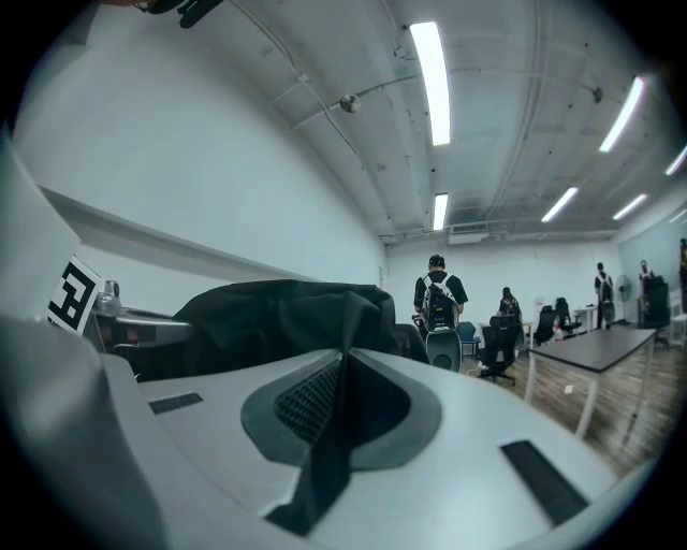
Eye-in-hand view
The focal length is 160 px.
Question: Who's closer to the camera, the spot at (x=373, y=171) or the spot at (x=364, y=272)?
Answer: spot at (x=373, y=171)

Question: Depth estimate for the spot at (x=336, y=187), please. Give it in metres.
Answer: 2.20

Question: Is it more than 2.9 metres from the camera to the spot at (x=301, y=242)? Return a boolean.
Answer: false

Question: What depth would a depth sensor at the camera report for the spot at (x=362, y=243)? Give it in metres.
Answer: 2.92

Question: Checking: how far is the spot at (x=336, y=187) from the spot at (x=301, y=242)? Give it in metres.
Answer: 1.23

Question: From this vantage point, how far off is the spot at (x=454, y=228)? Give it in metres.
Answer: 3.31

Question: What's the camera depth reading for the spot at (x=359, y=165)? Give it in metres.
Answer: 2.07

